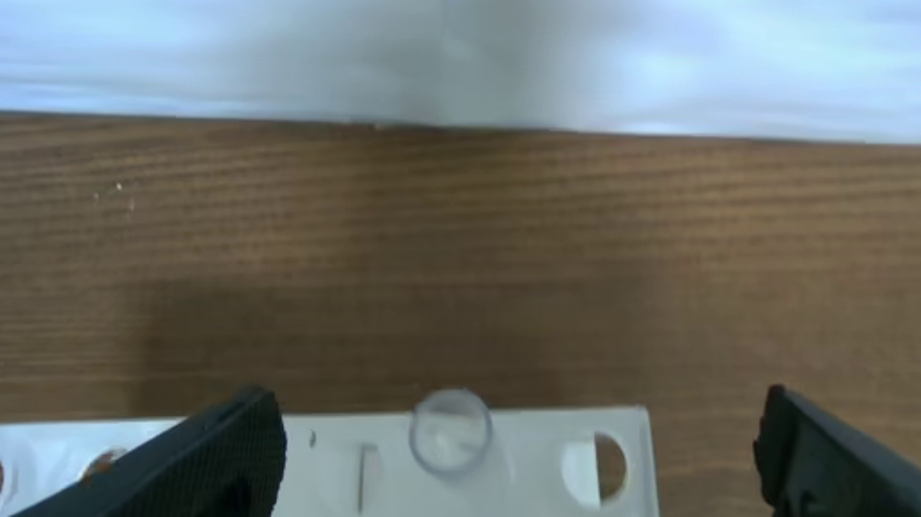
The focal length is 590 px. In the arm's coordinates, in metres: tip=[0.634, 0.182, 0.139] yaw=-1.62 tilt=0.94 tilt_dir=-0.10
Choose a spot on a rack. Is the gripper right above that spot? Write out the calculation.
Rack: pixel (539, 471)
Where the gripper would land: (503, 455)
Gap right in the picture ~ 0.009 m
Gap up in the picture ~ -0.004 m
Picture right, in the arm's axes = (cos(yaw), sin(yaw)) = (cos(-1.62), sin(-1.62)) = (-0.049, -0.999)
Picture up, in the arm's axes = (-sin(yaw), cos(yaw)) = (0.999, -0.049)
Move = gap right * picture right + gap up * picture up = 0.009 * (-0.049, -0.999) + (-0.004) * (0.999, -0.049) = (-0.004, -0.009) m
Target = tip + move = (0.634, 0.182) + (-0.004, -0.009) = (0.630, 0.173) m
Length of the move = sqrt((-0.004)**2 + (-0.009)**2) = 0.010 m
Lined up (within 0.02 m)? 0.010 < 0.02, so yes
